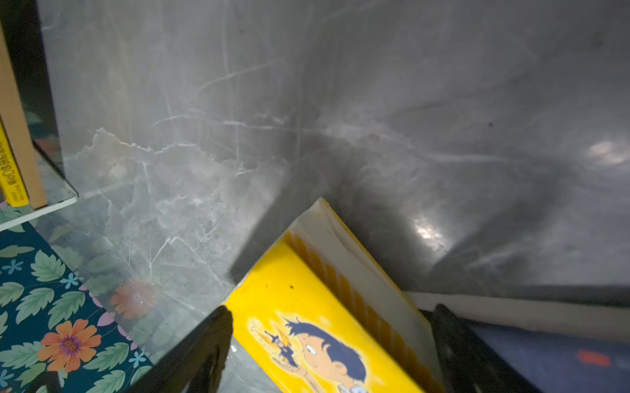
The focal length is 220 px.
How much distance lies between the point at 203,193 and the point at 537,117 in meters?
0.179

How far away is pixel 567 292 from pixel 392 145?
0.269 ft

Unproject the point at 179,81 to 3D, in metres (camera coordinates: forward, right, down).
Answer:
(0.125, -0.084, -0.057)

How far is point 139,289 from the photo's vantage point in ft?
1.084

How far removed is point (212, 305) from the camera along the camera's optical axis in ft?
0.760

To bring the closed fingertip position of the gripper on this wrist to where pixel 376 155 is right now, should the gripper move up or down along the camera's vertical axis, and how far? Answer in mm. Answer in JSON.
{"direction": "up", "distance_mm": 64}

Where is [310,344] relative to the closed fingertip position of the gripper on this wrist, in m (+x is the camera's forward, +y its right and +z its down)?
(0.014, -0.008, 0.021)

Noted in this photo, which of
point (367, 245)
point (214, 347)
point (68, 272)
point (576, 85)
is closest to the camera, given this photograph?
point (576, 85)

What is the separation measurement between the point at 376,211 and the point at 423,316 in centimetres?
5.0

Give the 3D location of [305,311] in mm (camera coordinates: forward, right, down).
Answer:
(100, -11, 52)

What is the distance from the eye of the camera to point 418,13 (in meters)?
0.069

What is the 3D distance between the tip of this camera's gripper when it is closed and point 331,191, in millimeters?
52

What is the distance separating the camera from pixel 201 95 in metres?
0.122

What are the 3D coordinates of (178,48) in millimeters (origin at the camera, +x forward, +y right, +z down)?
(116, -79, -70)

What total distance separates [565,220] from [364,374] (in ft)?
0.310

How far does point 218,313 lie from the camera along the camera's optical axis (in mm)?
84

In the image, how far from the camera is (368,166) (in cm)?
9.6

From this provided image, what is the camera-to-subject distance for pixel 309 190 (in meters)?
0.115

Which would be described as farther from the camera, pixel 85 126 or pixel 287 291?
pixel 85 126

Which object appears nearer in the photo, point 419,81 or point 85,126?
point 419,81

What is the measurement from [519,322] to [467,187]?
0.062 meters

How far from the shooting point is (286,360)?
130 mm

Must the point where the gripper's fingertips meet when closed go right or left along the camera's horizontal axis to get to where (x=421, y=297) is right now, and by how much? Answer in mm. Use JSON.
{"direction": "right", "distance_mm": 47}

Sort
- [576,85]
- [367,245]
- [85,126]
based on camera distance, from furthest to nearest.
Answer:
[85,126] → [367,245] → [576,85]

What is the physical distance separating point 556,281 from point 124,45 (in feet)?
0.792

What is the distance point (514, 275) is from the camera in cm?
8.7

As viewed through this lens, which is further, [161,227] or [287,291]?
[161,227]
